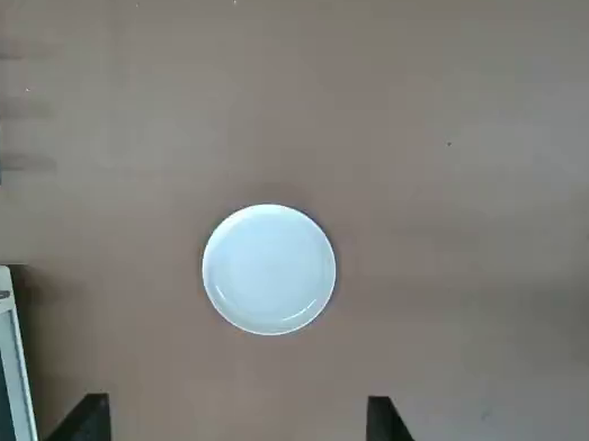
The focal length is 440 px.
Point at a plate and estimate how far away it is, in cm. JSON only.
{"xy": [268, 259], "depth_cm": 61.4}
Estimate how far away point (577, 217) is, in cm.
58.3
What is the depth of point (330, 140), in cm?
58.8
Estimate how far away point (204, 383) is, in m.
0.669
